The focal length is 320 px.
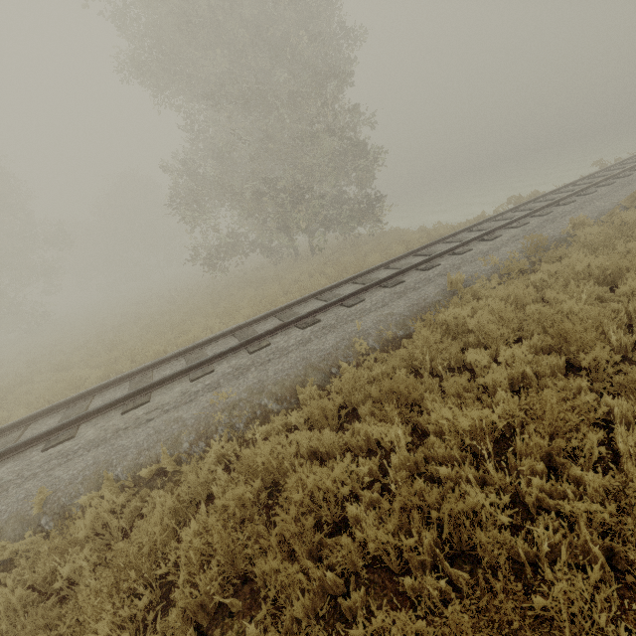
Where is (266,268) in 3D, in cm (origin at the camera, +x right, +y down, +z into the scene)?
(-343, -330, 2131)

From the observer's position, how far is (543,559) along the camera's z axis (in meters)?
2.60

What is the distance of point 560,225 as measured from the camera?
1015 centimetres

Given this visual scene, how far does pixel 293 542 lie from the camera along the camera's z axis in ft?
10.3

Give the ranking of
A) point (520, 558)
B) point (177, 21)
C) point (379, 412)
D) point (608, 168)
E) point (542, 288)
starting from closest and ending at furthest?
point (520, 558) < point (379, 412) < point (542, 288) < point (177, 21) < point (608, 168)

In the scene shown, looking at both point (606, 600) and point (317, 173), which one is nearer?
point (606, 600)

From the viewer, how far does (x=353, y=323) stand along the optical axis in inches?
301

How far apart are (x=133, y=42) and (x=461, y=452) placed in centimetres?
2464

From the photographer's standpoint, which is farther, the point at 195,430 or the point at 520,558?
the point at 195,430

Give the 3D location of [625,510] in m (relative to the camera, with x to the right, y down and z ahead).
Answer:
(2.53, 1.58, 2.62)

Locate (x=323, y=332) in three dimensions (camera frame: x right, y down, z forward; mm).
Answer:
(130, 342, 7543)

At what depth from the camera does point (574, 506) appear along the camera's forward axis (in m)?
2.76

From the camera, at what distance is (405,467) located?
149 inches

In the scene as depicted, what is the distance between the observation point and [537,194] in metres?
16.9

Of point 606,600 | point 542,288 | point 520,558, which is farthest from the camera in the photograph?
point 542,288

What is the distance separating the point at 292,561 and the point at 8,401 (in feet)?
46.3

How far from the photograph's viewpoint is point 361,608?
2.72 meters

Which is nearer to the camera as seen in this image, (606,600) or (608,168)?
(606,600)

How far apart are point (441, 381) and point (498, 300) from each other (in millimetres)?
2158

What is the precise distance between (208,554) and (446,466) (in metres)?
2.81

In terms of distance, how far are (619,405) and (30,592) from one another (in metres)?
7.08

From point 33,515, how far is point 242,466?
3212mm

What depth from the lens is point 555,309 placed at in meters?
5.53
